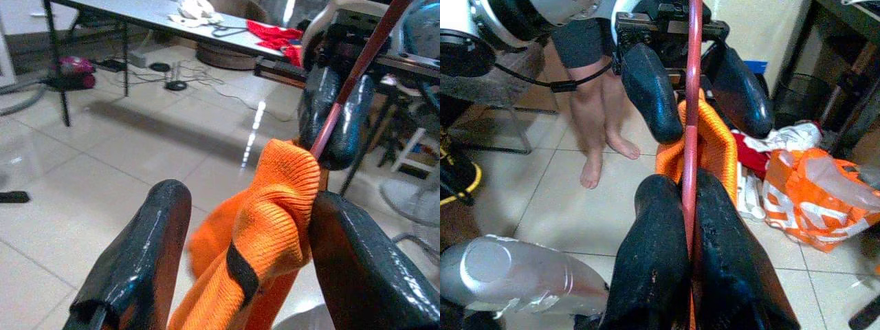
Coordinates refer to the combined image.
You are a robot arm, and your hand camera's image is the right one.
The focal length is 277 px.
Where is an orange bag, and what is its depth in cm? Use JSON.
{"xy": [818, 199], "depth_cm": 84.7}
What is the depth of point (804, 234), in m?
0.965
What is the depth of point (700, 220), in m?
0.071
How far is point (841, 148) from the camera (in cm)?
101.1
